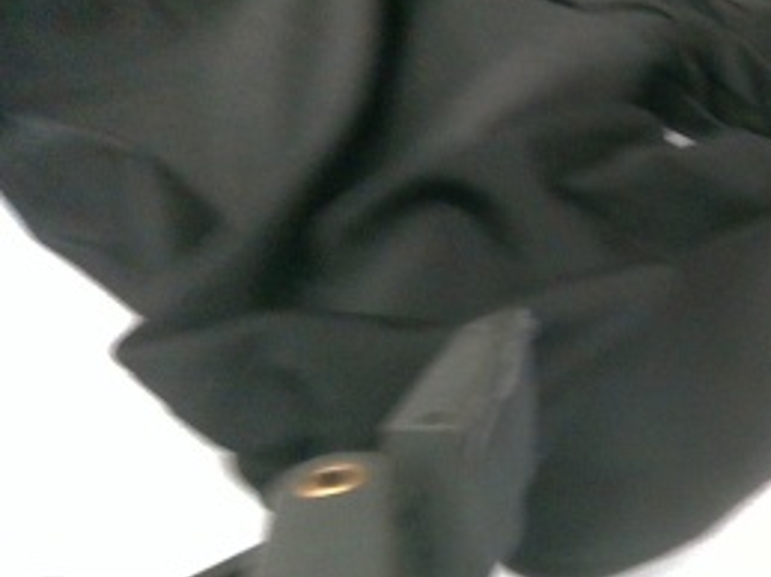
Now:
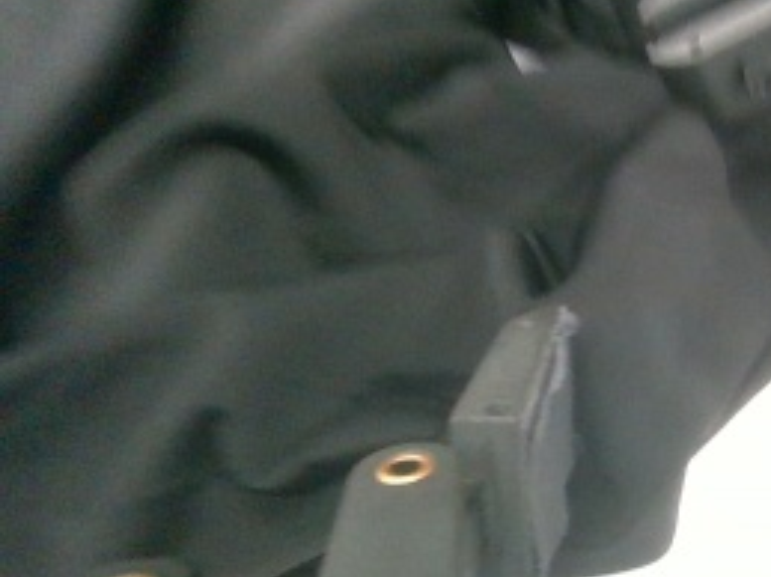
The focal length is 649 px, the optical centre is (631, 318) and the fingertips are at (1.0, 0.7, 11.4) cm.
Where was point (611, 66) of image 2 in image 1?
[754, 142]
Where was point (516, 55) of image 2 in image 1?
[673, 128]
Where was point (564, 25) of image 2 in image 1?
[710, 108]
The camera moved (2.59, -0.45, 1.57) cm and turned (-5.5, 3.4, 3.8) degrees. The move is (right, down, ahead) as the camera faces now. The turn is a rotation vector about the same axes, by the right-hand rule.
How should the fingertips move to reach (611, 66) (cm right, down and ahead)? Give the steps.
Same point in image 1: (754, 142)
Lens distortion: small
Without the rotation = (754, 142) rotated by (5.5, -3.4, -3.8) degrees = (704, 68)
Parallax in x = 704 - 611 = 93 px
Pixels from centre = 704 - 631 = 73 px
Depth = (focal length * move right - pixels from centre * move ahead) / parallax = (649 * 2.59 - 73 * 1.57) / 93 = (1680.91 - 114.61) / 93 = 1566.3 / 93 = 16.8 cm
Right of the camera = (x - centre x) * depth / focal length = (611 - 631) * 16.8 / 649 = -0.5 cm
Down from the camera = (y - centre y) * depth / focal length = (66 - 318) * 16.8 / 649 = -6.5 cm
From the fingertips = (right, down, depth) - fingertips = (-0.5, -6.5, 16.8) - (1.0, 0.7, 11.4) = (-1.5, -7.2, 5.4) cm
If I closed now, would that point be between the fingertips? no
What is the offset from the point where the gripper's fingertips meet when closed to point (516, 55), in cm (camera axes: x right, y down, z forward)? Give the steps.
Same point in image 1: (673, 128)
Lens distortion: small
Without the rotation = (673, 128) rotated by (5.5, -3.4, -3.8) degrees = (620, 57)
Parallax in x = 620 - 516 = 104 px
Pixels from centre = 620 - 631 = -11 px
Depth = (focal length * move right - pixels from centre * move ahead) / parallax = (649 * 2.59 - (-11) * 1.57) / 104 = (1680.91 - (-17.27)) / 104 = 1698.18 / 104 = 16.3 cm
Right of the camera = (x - centre x) * depth / focal length = (516 - 631) * 16.3 / 649 = -2.9 cm
Down from the camera = (y - centre y) * depth / focal length = (55 - 318) * 16.3 / 649 = -6.6 cm
From the fingertips = (right, down, depth) - fingertips = (-2.9, -6.6, 16.3) - (1.0, 0.7, 11.4) = (-3.9, -7.3, 4.9) cm
If I closed now, would that point be between the fingertips? no
